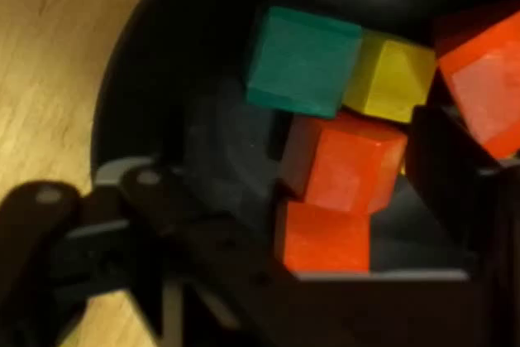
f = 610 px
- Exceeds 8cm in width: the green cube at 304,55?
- No.
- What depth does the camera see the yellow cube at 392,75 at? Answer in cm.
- ~19.9cm.
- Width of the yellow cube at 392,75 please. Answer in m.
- ~0.026m.
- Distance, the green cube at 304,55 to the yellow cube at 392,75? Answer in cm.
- ~3.0cm.
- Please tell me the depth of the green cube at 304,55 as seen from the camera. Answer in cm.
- ~19.6cm.
